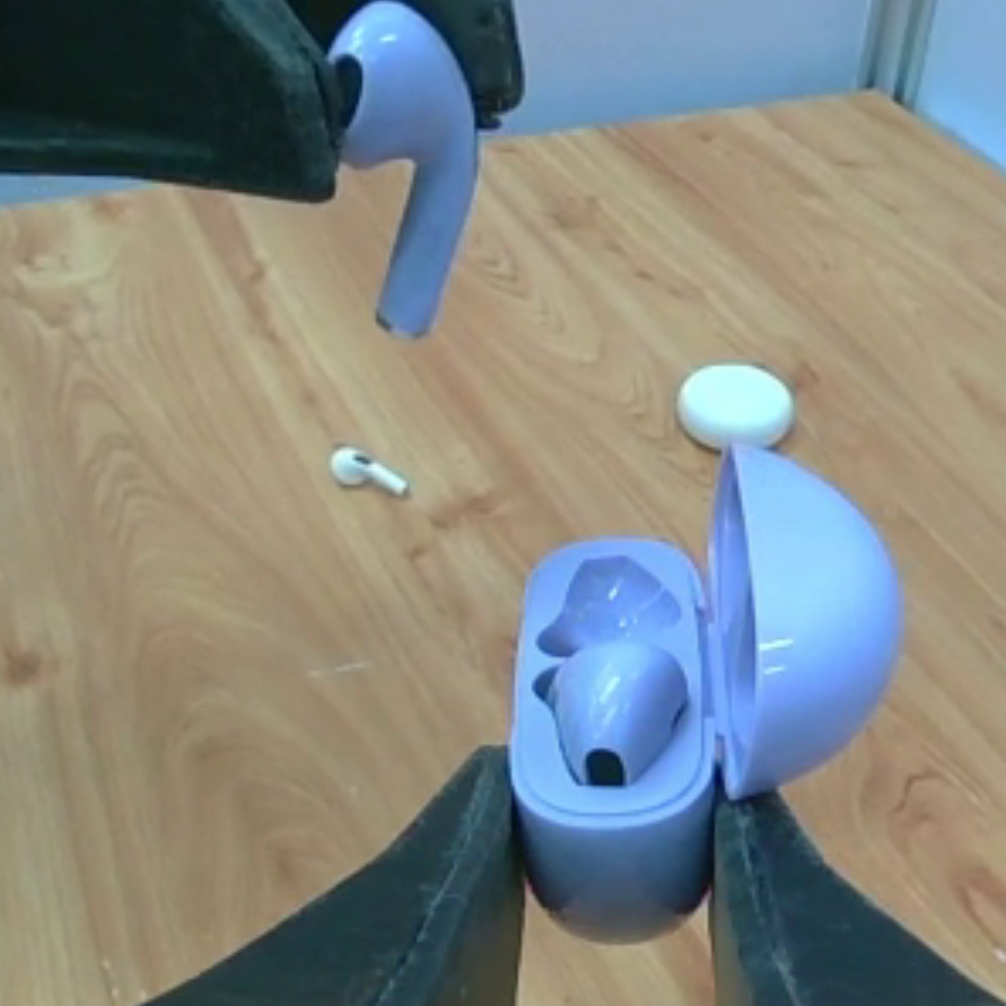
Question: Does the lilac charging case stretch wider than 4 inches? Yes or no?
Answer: no

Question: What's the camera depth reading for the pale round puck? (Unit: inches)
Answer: 22.1 inches

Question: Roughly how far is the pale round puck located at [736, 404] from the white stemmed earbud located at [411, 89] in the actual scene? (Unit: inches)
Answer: 17.4 inches

